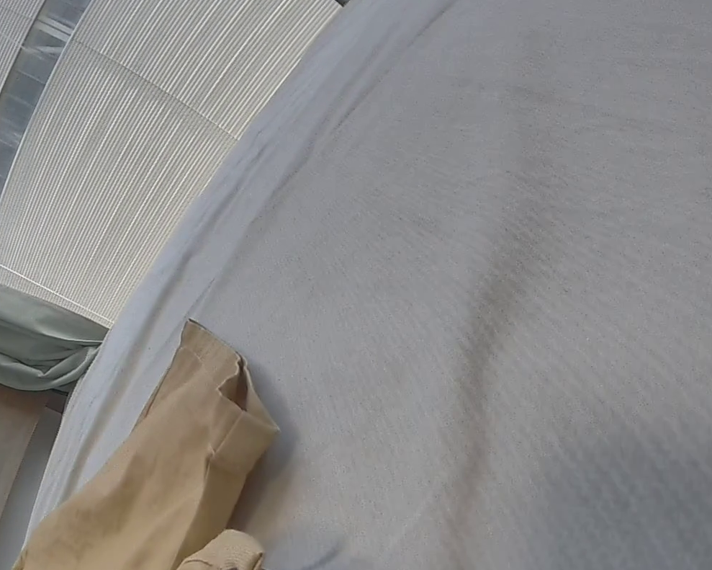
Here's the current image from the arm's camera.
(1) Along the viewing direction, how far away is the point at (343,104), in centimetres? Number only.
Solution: 36.0
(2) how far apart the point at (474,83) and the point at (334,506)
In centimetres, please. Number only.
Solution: 22.1
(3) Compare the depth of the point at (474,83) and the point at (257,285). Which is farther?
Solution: point at (257,285)
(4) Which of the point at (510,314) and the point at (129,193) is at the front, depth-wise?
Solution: point at (510,314)
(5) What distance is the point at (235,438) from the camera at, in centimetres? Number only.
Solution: 12.2
